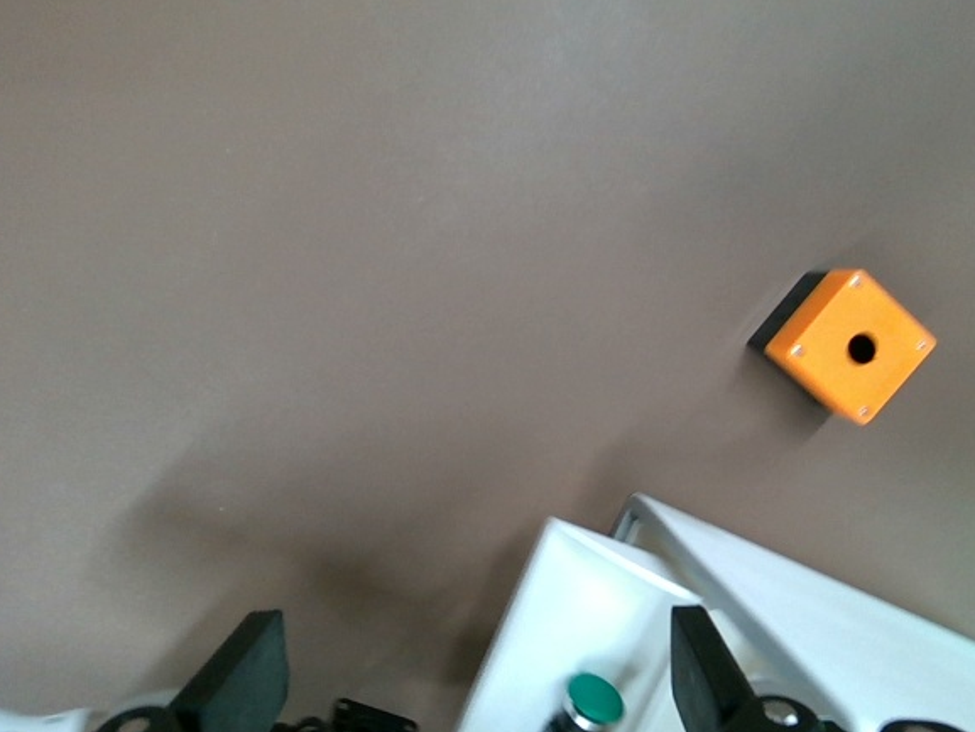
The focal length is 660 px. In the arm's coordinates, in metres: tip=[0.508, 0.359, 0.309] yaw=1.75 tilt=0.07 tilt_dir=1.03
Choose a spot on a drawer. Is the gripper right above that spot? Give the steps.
Drawer: pixel (568, 622)
Where the gripper would land: (480, 395)
Error right in the image ≈ 0.053 m
Error up in the image ≈ -0.134 m
Image right, in the arm's axes = (cos(yaw), sin(yaw)) = (cos(1.75), sin(1.75)) = (-0.178, 0.984)
Image up, in the arm's axes = (-sin(yaw), cos(yaw)) = (-0.984, -0.178)
Move = error right * image right + error up * image up = 0.053 * (-0.178, 0.984) + (-0.134) * (-0.984, -0.178) = (0.122, 0.076) m
Target = tip + move = (0.508, 0.359) + (0.122, 0.076) = (0.630, 0.435) m
Distance to move = sqrt(0.122^2 + 0.076^2) = 0.144 m
Lined up (within 0.02 m)? 0.144 >= 0.02, so no
